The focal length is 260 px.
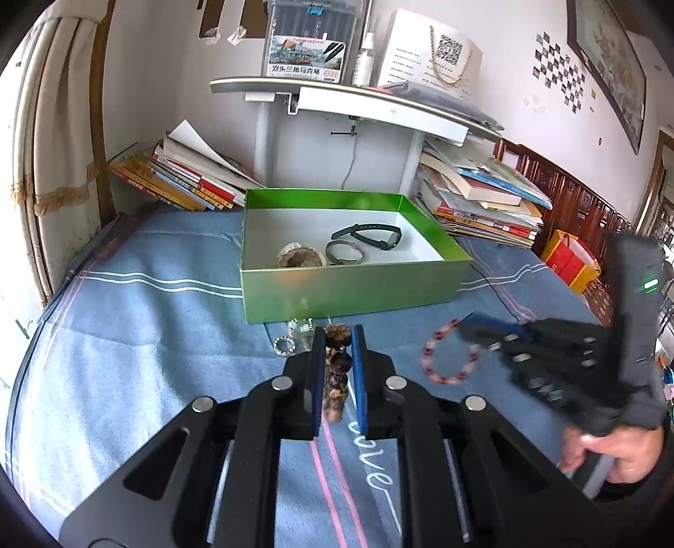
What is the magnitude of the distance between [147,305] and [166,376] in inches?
4.12

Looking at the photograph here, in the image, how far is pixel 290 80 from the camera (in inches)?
9.63

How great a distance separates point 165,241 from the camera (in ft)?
1.136

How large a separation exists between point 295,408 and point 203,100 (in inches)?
23.91

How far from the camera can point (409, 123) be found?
0.968 feet

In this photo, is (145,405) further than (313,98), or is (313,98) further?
(313,98)

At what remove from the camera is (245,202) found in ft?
1.076

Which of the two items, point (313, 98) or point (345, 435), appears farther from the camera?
point (313, 98)

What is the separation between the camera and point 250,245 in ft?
1.113

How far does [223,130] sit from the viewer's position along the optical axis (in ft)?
1.573

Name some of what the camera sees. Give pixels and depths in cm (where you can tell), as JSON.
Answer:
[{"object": "blue striped cloth", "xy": [127, 337], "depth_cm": 20.4}, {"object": "white desk", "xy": [337, 101], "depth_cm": 26.4}, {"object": "curtain", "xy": [55, 139]}]

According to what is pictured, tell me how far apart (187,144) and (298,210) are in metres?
0.224

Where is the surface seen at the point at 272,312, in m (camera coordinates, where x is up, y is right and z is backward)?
(-0.046, -0.066, -0.259)

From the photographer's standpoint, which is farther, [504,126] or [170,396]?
[504,126]

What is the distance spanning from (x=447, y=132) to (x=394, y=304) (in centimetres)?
25.3

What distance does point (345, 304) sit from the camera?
0.279 m

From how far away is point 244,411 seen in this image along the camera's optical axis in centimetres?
6.2

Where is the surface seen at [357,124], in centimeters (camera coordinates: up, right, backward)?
(33.6, 4.9, -54.1)
